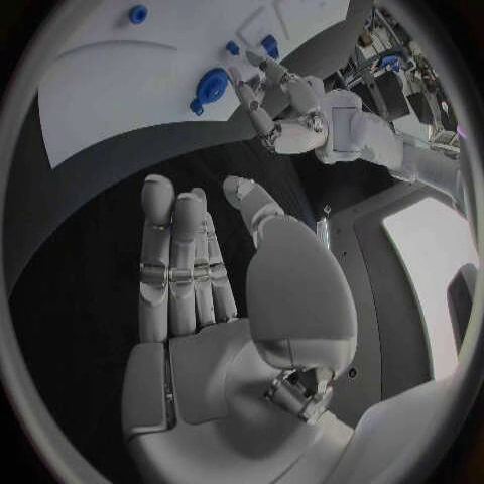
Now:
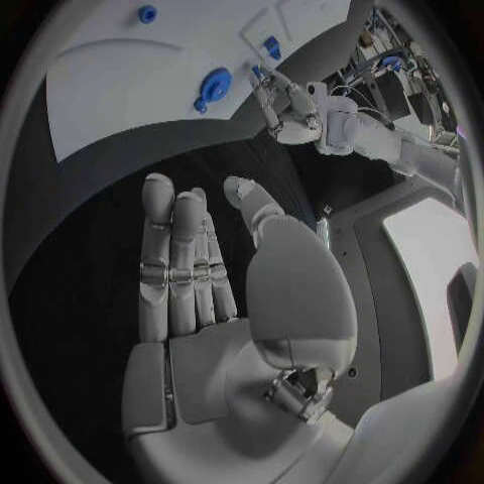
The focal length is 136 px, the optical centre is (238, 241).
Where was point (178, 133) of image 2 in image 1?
[176, 135]
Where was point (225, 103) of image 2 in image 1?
[222, 104]
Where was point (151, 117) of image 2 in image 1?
[148, 120]
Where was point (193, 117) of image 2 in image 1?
[189, 118]
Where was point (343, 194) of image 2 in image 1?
[343, 193]
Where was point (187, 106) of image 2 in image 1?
[183, 107]
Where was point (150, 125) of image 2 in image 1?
[147, 128]
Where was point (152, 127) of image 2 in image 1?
[150, 129]
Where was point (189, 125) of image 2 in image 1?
[186, 127]
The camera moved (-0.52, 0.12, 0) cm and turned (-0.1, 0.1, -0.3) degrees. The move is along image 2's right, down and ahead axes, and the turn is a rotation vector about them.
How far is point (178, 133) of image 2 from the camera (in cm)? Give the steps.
Match in image 1: (176, 135)
Lens distortion: too large to triangulate
Estimated depth ≈ 24.7 cm
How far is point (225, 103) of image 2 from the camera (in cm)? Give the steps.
Match in image 1: (222, 104)
Lens distortion: small
Without the rotation = (222, 104) rotated by (0.1, -0.1, 0.3) degrees = (222, 103)
Shift in x = 222 − 225 = -3 px, too small to triangulate
Estimated depth ≈ 25.4 cm
